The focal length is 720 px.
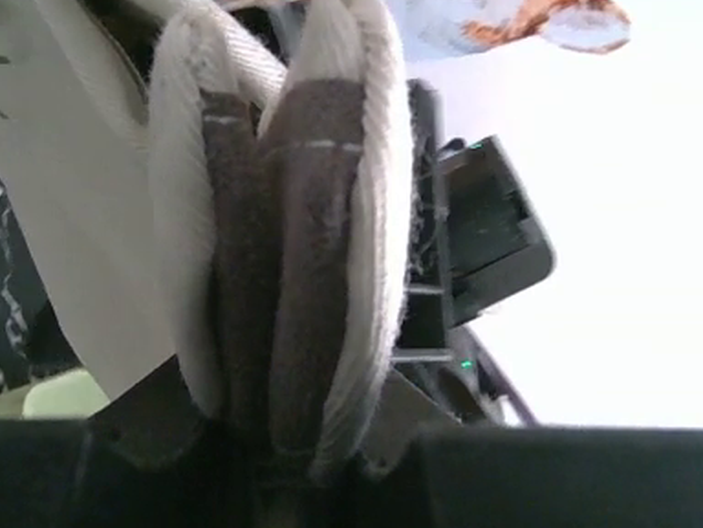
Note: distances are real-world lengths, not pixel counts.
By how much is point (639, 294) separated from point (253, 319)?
69.2cm

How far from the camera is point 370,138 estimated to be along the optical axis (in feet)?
0.229

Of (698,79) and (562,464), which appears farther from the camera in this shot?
(698,79)

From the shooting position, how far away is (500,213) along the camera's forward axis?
1.086ft

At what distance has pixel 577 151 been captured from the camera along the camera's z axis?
2.293ft

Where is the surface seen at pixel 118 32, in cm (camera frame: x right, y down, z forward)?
(-3.8, -3.7, 11.0)

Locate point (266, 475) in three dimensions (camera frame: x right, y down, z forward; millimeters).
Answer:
(-10, 25, 87)

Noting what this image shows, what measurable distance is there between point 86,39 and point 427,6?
0.636 m

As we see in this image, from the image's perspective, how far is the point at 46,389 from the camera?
1.658 feet

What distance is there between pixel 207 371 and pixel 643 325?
0.698 meters

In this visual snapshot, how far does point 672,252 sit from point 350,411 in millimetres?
689

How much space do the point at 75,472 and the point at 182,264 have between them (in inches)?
1.91

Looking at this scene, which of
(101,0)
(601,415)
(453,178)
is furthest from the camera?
(601,415)

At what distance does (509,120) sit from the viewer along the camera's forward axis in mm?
703

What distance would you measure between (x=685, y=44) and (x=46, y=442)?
740 millimetres

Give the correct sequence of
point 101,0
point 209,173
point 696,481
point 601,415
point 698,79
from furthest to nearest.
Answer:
1. point 601,415
2. point 698,79
3. point 101,0
4. point 209,173
5. point 696,481

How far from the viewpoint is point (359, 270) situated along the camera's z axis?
7.3 centimetres

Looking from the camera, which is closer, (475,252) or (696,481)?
(696,481)

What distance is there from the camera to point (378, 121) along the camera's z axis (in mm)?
69

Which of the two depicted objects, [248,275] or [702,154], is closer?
[248,275]

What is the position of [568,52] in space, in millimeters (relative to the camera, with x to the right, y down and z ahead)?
(204, -200, 684)

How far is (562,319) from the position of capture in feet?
2.392

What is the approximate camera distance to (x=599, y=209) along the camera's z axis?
70.5cm
